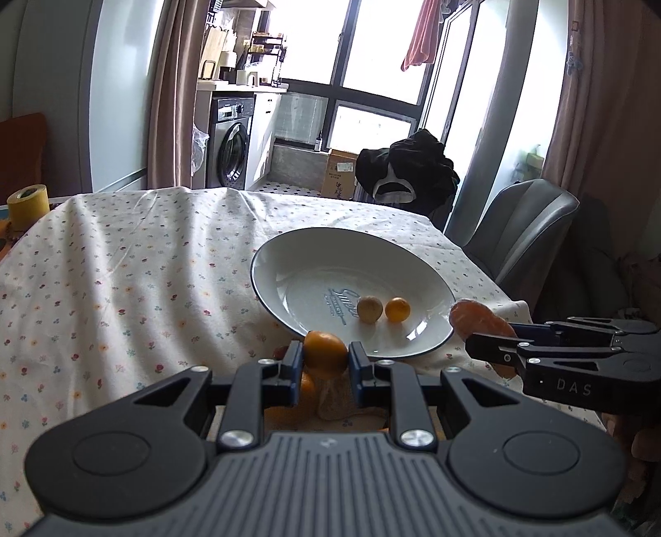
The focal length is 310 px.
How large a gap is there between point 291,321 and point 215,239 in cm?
18.3

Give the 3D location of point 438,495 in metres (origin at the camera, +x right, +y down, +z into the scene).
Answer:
(0.020, 0.039, 0.041)

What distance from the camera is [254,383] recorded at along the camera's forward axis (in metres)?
0.084

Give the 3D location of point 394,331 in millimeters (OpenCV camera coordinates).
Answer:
(67, 55, 293)

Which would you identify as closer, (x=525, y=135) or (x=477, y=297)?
(x=477, y=297)

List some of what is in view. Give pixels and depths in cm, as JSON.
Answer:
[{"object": "white plate", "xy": [313, 264], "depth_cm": 34.7}, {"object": "small orange fruit", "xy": [397, 309], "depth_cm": 29.4}, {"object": "brownish round fruit", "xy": [369, 309], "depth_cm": 28.9}]

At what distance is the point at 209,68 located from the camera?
1.331 meters

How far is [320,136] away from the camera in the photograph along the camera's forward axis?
8.895ft

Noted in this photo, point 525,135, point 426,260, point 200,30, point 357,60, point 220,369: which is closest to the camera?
point 220,369

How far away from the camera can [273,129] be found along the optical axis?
8.423ft

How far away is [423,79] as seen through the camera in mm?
2249

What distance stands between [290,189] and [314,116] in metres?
0.767

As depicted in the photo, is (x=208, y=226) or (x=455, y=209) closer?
(x=208, y=226)

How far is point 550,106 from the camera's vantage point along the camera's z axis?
889mm

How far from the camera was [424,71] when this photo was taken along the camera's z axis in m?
2.207

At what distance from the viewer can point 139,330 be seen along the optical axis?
0.744 feet

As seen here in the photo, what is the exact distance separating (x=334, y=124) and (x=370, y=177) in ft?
5.685

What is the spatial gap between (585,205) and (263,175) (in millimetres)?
2496
